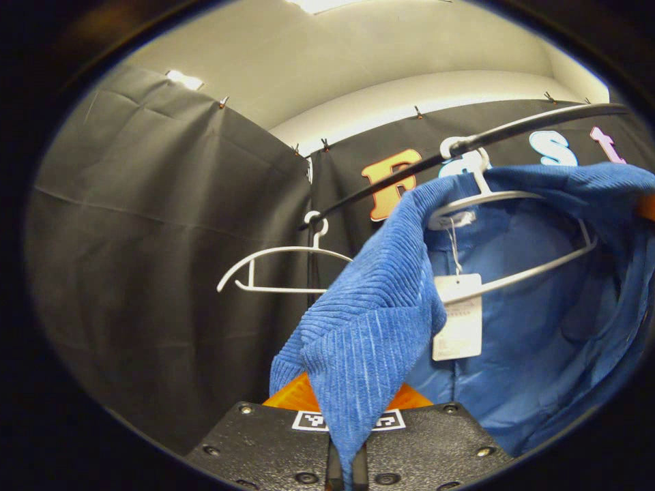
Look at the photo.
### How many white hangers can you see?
I can see two white hangers.

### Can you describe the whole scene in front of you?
A blue corduroy garment hangs on a white hanger from a dark rail, and part of its fabric is at my gripper. Another white hanger hangs further along the rail with nothing on it. Behind them are black curtains with colourful letters on them, under a pale ceiling.

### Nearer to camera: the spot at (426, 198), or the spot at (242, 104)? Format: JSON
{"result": "spot at (426, 198)"}

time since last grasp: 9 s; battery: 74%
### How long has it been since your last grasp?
It has been 9 seconds since my last grasp.

